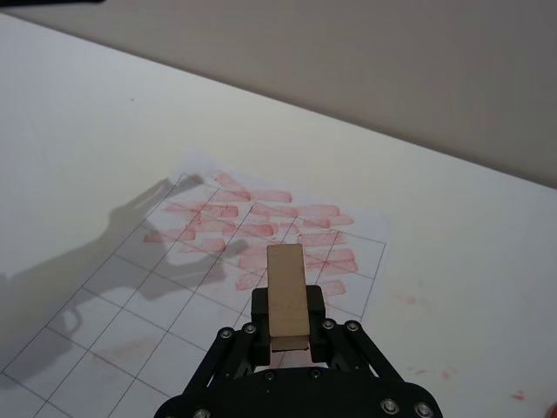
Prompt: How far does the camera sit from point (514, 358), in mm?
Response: 223 mm

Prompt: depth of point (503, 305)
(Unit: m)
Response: 0.244 m

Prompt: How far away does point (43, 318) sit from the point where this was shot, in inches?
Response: 10.0 in

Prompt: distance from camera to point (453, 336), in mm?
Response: 233 mm

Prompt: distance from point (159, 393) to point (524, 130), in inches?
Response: 14.1 in

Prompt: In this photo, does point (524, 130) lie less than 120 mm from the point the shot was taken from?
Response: nope

